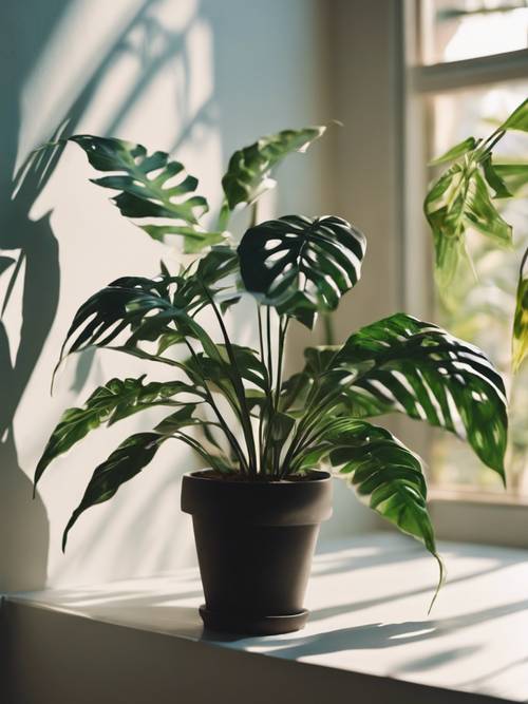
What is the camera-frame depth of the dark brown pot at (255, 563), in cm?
141.3
